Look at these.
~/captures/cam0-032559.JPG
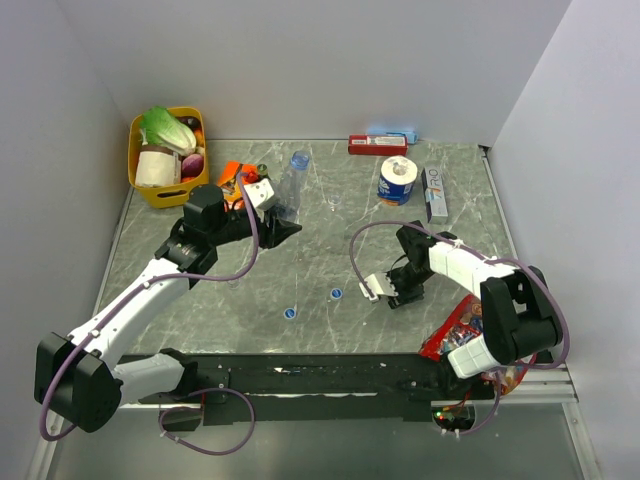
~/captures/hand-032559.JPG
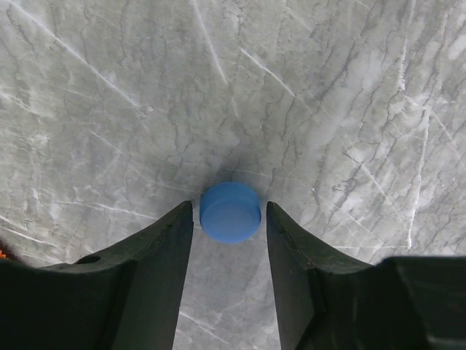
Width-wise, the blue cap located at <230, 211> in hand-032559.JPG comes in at 30 millimeters.
